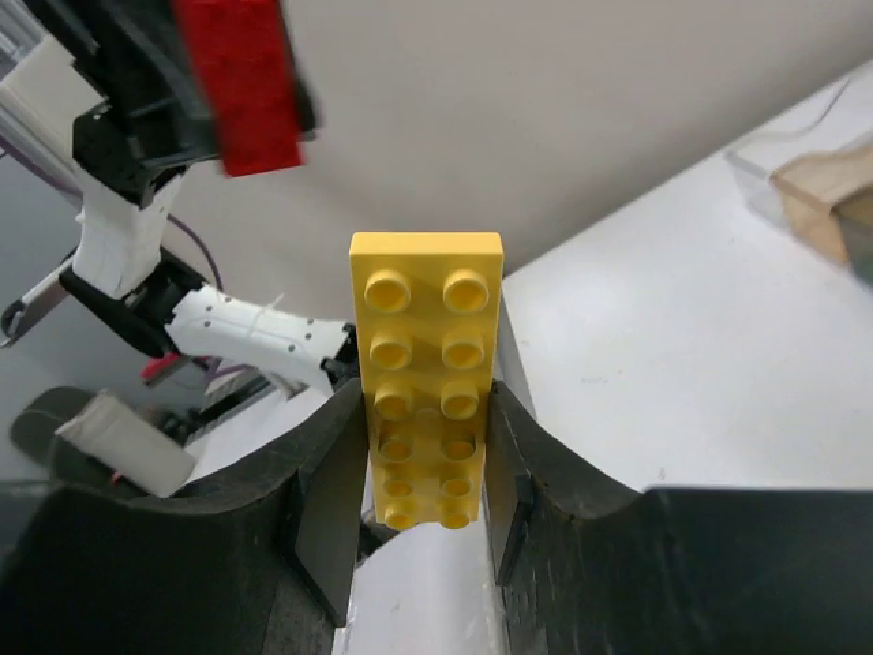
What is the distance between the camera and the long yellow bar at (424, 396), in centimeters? 12.9 cm.
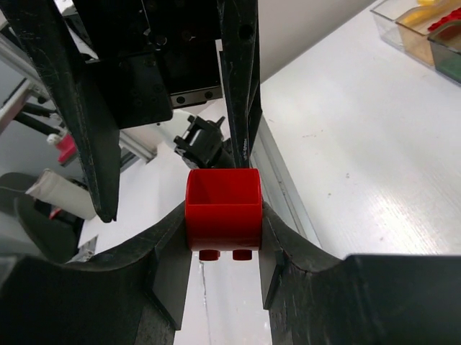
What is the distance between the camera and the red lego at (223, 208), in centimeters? 11.8 cm.
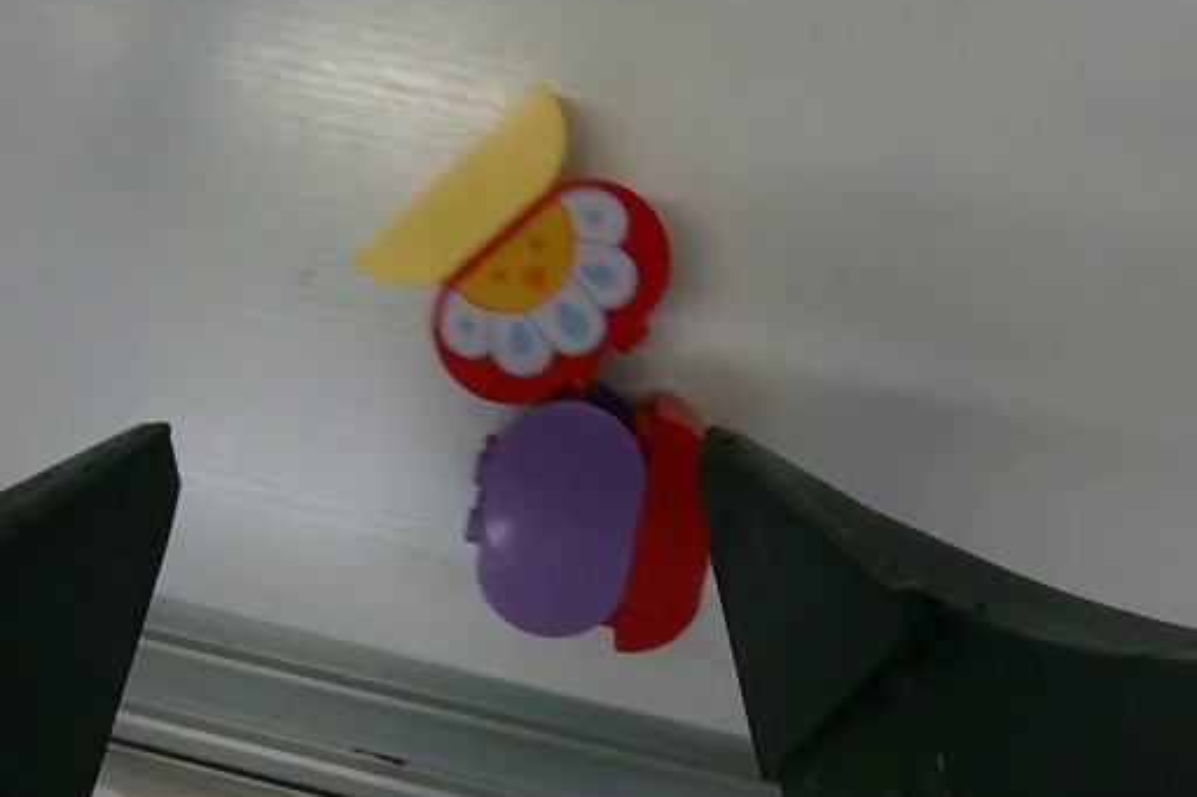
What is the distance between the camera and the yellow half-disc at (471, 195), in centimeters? 22.3 cm.
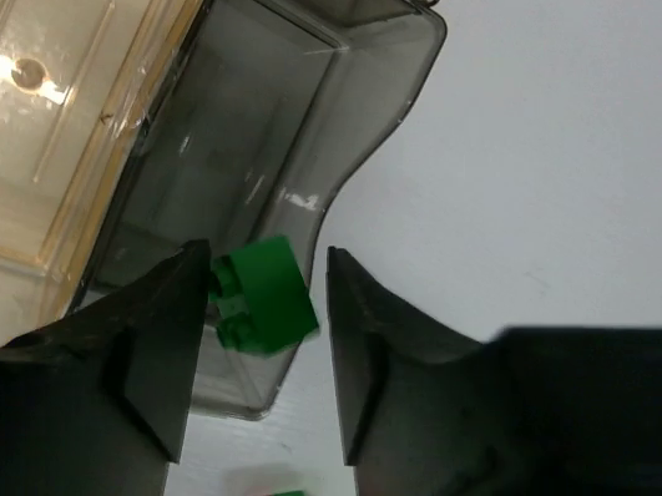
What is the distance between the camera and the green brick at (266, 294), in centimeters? 14.1 cm.
